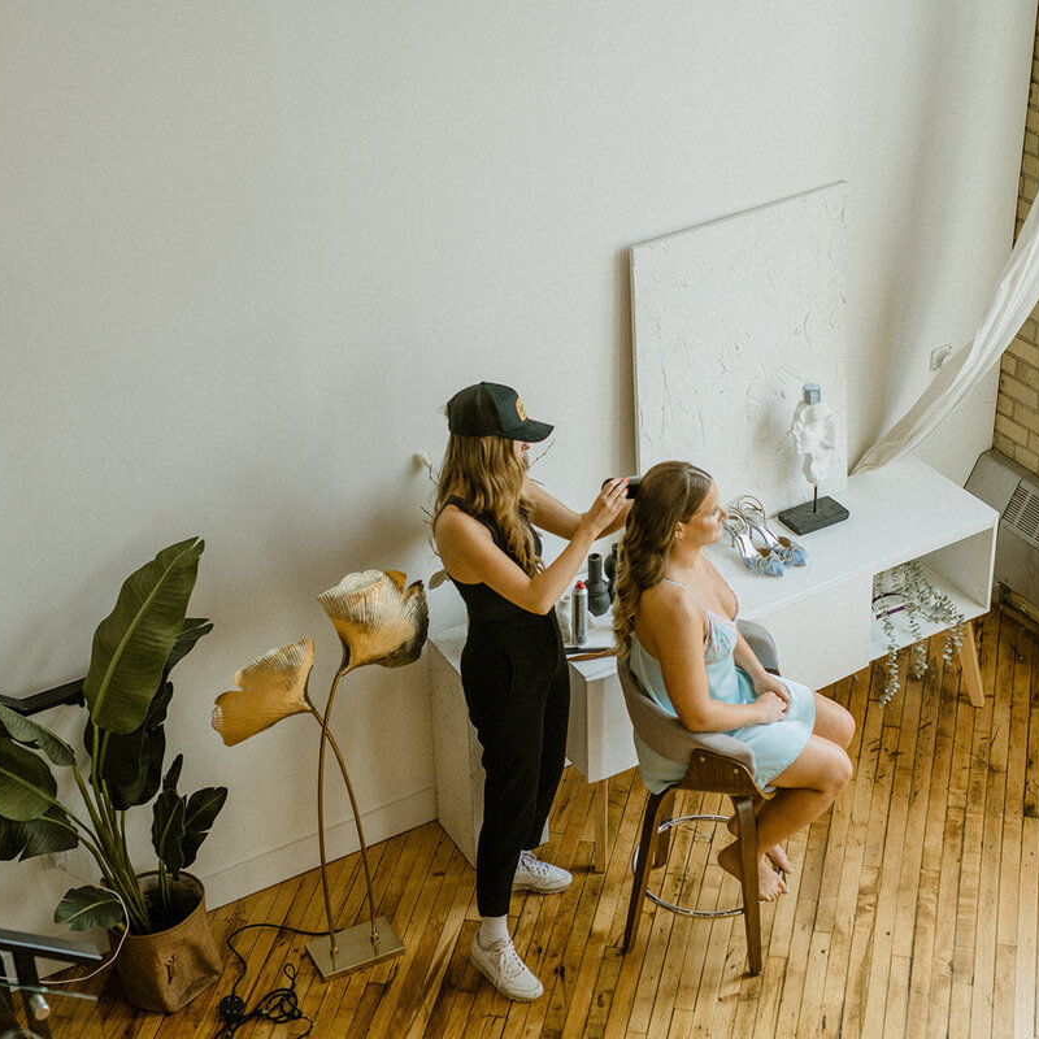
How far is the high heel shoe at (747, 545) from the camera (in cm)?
457.0
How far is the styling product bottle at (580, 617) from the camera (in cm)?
422.3
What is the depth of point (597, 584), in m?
4.340
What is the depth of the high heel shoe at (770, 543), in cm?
467.6
